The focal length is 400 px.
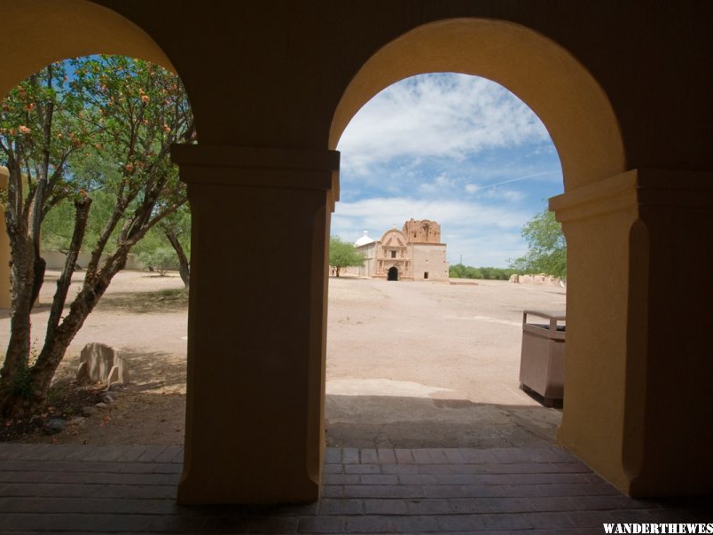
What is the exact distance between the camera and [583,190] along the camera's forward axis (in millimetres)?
3069

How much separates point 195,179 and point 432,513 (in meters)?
2.60

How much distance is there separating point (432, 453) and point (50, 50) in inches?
177

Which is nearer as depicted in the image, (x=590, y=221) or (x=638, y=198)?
(x=638, y=198)

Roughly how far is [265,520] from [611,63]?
3799 millimetres

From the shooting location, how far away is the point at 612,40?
2.75m

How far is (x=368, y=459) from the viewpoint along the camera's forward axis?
10.4 ft

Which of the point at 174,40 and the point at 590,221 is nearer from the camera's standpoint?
the point at 174,40

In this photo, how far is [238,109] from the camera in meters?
2.60

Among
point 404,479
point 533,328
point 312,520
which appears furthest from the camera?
point 533,328

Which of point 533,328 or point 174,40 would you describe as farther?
point 533,328

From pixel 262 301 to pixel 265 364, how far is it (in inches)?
15.9

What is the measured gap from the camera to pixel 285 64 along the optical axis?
2.61 metres

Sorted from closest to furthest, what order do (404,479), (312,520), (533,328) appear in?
(312,520) < (404,479) < (533,328)

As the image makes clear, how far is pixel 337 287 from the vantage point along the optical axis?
96.8ft

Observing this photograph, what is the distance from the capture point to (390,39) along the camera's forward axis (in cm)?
262

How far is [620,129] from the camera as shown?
9.01ft

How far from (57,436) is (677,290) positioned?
685 cm

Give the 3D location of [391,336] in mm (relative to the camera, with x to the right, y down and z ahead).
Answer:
(1074, 2113, 12055)

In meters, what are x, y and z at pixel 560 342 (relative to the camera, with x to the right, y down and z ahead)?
(3.16, 1.16, 6.07)

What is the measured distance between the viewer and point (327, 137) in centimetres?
258

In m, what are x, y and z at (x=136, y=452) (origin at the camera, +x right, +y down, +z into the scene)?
(-1.76, 1.48, 3.21)

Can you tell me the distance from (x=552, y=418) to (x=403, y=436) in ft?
7.84
